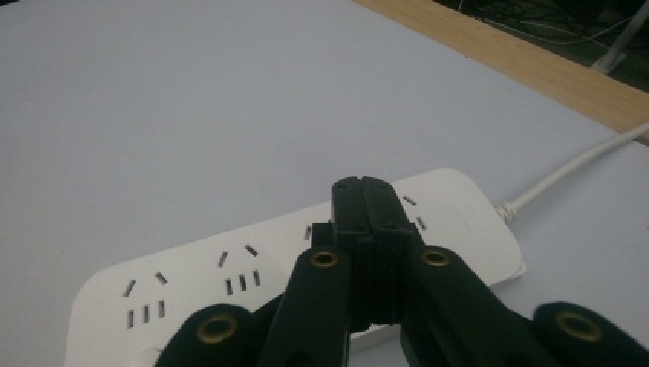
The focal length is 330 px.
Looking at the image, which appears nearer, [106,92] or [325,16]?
[106,92]

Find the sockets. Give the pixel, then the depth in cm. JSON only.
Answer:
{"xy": [241, 279], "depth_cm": 15.0}

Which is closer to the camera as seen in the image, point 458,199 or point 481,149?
point 458,199

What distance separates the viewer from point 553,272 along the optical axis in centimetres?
18.3

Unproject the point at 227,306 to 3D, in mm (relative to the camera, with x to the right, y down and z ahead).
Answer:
(-18, 23, 61)

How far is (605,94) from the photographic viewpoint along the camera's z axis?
28.7 centimetres

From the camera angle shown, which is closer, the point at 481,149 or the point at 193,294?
the point at 193,294

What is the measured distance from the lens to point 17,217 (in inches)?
8.09

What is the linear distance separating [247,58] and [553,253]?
10.86 inches

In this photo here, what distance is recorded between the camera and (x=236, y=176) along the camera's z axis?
0.223 meters

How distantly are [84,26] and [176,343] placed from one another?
0.399 m

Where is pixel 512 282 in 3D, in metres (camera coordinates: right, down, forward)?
(0.102, 0.054, 0.180)

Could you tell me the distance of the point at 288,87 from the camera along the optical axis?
27.5 centimetres

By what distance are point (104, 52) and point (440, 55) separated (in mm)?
309

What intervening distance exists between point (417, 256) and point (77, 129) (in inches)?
10.99

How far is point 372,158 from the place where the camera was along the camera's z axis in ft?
0.758

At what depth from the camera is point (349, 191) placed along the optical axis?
0.095 m

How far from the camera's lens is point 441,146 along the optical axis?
236 millimetres
